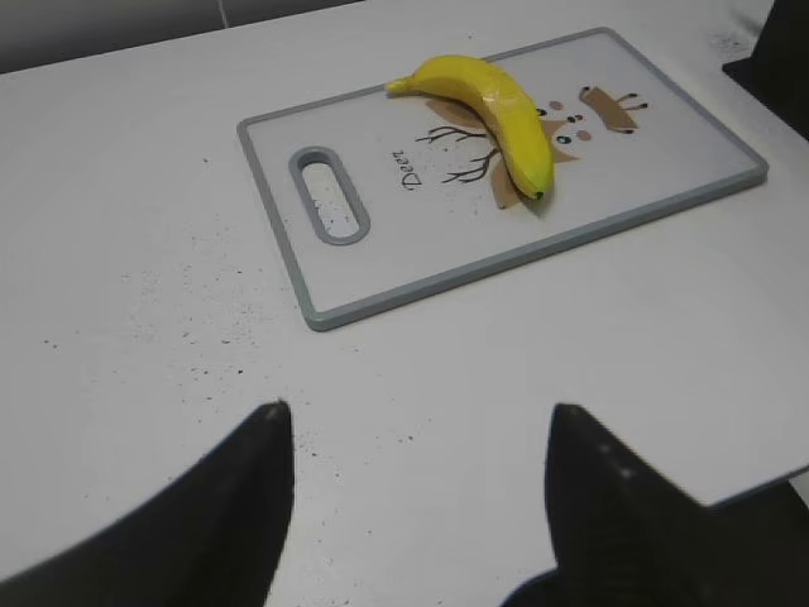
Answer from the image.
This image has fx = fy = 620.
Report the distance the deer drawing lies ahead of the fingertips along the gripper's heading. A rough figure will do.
approx. 42 centimeters

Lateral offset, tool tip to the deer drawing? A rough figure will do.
right 12 centimeters

